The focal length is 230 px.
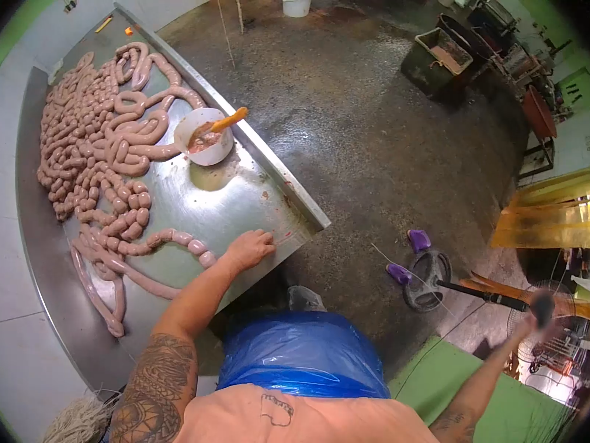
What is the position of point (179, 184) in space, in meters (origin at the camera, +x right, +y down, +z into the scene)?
(-0.361, -0.118, 0.635)

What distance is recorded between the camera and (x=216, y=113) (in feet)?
1.941

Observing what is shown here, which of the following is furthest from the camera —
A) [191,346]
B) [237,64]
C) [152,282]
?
[237,64]

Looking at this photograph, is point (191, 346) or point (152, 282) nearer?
point (191, 346)

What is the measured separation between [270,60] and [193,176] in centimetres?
158.3

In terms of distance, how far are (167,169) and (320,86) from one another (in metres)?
1.459

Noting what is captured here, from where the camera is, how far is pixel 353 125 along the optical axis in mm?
1565

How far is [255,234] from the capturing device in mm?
561

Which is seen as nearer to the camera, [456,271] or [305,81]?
[456,271]

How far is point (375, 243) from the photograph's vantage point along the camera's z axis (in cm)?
146.5

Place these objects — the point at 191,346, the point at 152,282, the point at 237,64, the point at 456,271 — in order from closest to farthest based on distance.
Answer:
the point at 191,346, the point at 152,282, the point at 456,271, the point at 237,64

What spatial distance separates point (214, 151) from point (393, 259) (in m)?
1.341

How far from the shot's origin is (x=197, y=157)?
1.891 ft

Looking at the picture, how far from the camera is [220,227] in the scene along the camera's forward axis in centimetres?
62.3

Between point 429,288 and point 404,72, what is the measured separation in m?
1.904

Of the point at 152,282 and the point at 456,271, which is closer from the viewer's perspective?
the point at 152,282

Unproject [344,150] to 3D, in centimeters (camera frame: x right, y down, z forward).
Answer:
(35.2, -50.5, 153.0)

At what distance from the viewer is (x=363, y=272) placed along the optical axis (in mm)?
1437

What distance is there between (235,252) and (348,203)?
1101 mm

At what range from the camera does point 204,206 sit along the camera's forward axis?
2.073 feet

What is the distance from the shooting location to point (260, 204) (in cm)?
63.3

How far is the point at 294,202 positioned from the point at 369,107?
142.7cm

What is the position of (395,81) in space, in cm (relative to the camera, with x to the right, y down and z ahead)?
(94.9, -131.4, 167.4)
